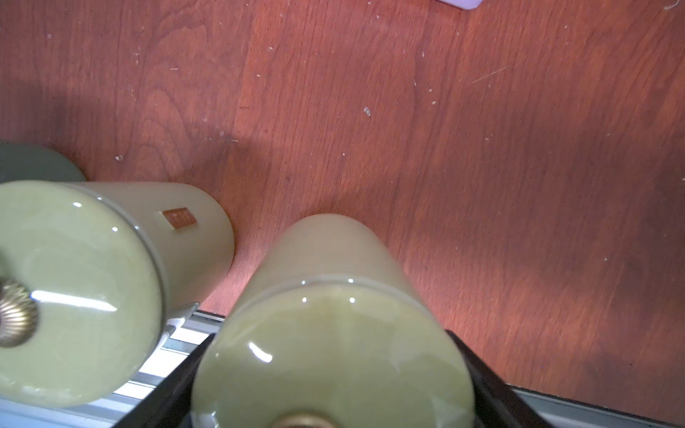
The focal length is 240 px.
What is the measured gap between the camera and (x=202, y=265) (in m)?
0.121

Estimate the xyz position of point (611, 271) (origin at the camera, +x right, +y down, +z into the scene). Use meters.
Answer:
(0.212, 0.043, 0.181)

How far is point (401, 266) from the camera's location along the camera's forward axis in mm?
176

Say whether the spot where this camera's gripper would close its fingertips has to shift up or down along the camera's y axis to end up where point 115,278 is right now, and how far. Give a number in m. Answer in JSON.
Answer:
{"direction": "up", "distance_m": 0.029}

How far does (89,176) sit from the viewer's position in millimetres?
162

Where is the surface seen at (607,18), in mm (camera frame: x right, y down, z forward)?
(188, -122, 163)

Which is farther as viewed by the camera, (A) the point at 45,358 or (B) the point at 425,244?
(B) the point at 425,244

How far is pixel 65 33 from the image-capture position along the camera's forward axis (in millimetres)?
153

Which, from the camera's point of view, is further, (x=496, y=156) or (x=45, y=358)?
(x=496, y=156)

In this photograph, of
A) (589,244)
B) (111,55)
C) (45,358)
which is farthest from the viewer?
(589,244)

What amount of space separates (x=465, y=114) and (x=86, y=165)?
26.1cm

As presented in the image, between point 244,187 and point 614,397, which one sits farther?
point 614,397

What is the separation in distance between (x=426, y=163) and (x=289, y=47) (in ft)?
0.387

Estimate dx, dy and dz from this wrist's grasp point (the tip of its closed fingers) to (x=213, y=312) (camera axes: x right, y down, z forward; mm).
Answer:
(-86, 18, 79)

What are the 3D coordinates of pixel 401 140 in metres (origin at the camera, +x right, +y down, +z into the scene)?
(0.049, -0.046, 0.168)

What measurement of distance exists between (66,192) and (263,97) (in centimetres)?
11.3

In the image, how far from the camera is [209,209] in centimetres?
14.5

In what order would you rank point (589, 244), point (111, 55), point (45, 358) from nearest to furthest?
point (45, 358), point (111, 55), point (589, 244)

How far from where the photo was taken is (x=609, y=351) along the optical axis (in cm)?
18.7

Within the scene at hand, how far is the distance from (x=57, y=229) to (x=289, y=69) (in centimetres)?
13.9

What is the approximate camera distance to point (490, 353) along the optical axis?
0.606 feet

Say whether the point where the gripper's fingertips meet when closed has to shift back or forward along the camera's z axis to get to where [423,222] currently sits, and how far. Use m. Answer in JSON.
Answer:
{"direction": "forward", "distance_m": 0.078}

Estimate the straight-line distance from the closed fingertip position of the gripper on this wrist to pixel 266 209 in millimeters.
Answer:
101

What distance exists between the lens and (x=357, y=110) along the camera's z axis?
0.541 feet

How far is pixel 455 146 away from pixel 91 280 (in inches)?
7.86

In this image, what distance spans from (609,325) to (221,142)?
0.316 meters

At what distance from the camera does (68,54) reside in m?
0.155
